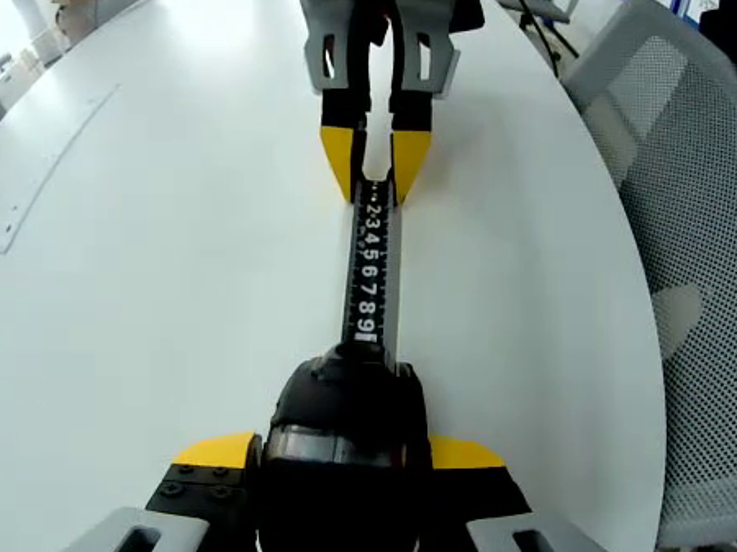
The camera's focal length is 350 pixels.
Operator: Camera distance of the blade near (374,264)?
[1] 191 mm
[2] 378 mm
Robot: 1
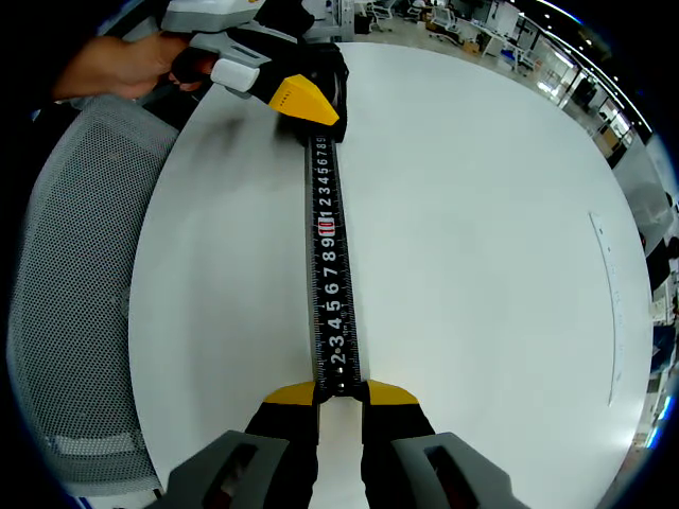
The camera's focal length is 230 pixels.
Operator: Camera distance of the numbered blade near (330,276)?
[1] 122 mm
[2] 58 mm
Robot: 1
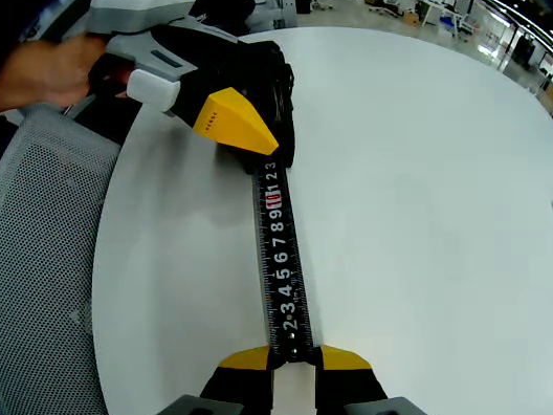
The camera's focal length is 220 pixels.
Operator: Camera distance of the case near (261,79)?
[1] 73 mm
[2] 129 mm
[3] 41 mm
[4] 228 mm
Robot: 2
